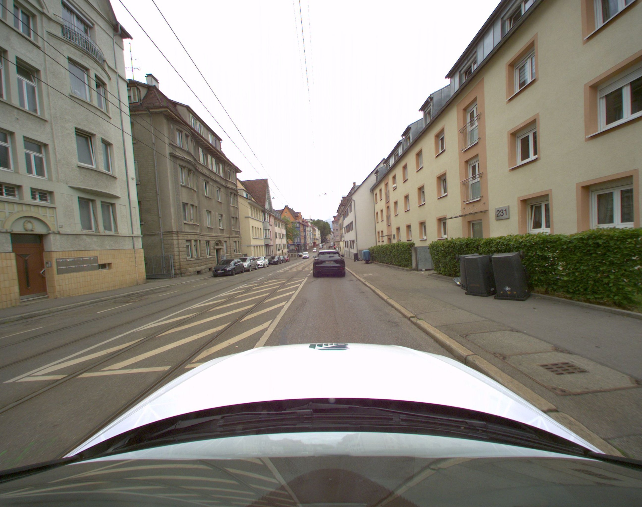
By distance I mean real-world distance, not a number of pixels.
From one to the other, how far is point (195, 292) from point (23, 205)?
7202 millimetres

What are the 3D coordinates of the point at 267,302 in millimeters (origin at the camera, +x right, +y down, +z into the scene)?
(-1837, 1578, 7662)

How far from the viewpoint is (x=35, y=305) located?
9266 mm

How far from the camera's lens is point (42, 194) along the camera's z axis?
10797mm

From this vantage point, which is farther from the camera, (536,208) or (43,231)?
(43,231)

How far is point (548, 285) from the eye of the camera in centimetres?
517

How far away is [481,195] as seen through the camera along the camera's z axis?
11.2m

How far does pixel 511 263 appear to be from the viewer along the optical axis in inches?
208

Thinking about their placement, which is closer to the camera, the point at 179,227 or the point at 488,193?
the point at 488,193

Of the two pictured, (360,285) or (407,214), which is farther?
(407,214)

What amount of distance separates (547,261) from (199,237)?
80.7 feet

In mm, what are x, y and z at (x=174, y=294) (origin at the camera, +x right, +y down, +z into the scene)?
(-6953, 1928, 11065)

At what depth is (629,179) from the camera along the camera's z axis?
583 cm

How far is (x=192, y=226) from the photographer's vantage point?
21891 mm

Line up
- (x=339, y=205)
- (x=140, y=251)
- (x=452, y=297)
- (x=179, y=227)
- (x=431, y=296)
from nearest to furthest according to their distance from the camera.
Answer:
(x=452, y=297) → (x=431, y=296) → (x=140, y=251) → (x=179, y=227) → (x=339, y=205)

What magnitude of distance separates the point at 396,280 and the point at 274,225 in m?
51.4

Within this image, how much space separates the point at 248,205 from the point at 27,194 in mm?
29282

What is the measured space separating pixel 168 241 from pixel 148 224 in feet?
6.80

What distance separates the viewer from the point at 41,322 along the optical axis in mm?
7098

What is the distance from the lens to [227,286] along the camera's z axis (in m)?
12.8

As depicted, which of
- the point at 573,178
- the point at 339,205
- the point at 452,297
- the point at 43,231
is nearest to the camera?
the point at 452,297

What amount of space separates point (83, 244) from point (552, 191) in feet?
64.7

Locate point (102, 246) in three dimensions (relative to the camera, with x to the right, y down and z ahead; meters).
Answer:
(-11.90, -0.28, 12.82)
